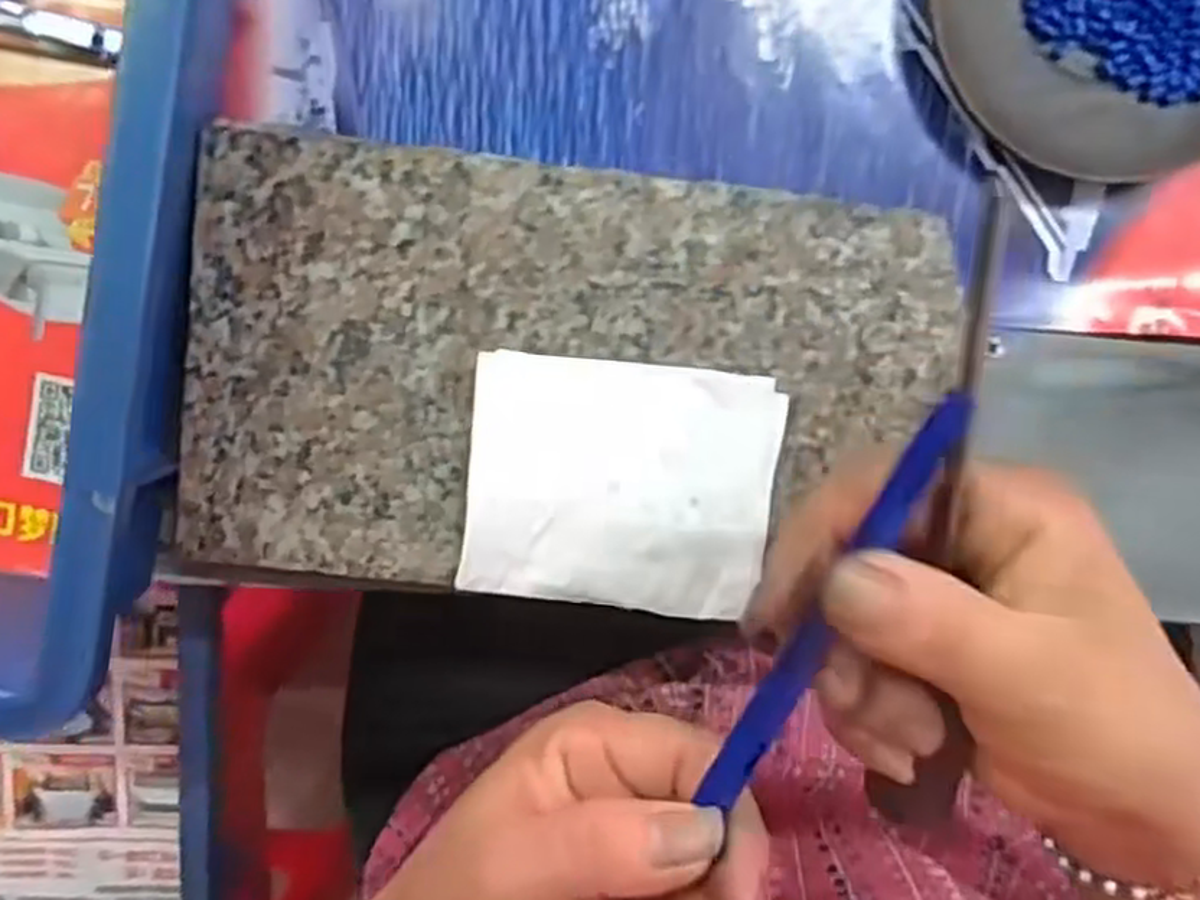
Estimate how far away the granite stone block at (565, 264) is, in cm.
30.5
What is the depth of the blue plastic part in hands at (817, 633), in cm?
21.0
